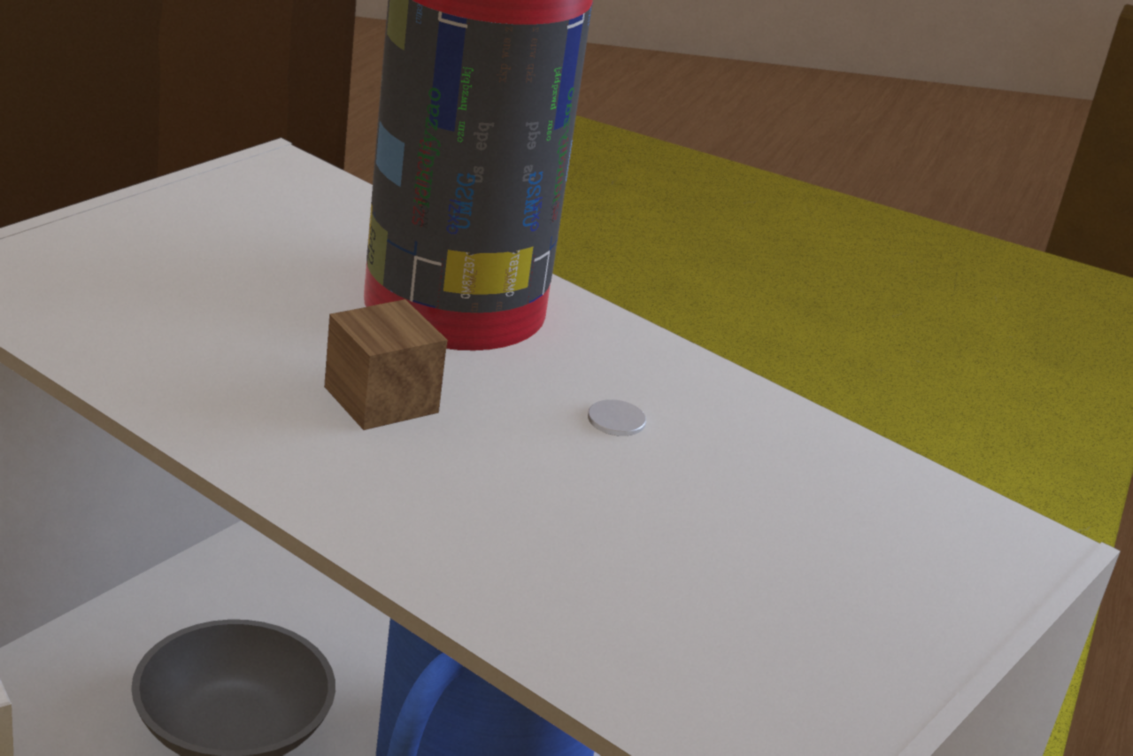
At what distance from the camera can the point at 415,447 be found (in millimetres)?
526

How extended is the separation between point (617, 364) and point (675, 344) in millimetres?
28

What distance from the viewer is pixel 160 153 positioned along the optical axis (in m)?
1.545

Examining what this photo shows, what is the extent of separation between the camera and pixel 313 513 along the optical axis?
490mm

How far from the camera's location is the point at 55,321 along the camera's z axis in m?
0.560

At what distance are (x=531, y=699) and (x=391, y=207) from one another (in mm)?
193

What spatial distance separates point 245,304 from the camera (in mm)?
586

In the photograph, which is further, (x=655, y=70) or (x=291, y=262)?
(x=655, y=70)

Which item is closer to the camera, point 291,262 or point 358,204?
point 291,262

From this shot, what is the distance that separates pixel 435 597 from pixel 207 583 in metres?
0.304

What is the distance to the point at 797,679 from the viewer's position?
45.6 centimetres

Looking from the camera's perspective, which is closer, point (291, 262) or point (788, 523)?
point (788, 523)

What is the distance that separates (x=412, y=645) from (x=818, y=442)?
0.536 feet

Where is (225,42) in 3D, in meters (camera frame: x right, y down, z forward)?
(-0.319, -0.313, 1.589)

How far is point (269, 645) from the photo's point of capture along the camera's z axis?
2.259ft

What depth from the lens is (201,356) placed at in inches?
21.82

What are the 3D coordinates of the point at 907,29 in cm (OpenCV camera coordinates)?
(79.6, -81.2, 396.2)

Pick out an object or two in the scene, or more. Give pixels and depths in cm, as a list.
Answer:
- coin (616, 417): 55.3 cm
- bowl (233, 690): 68.3 cm
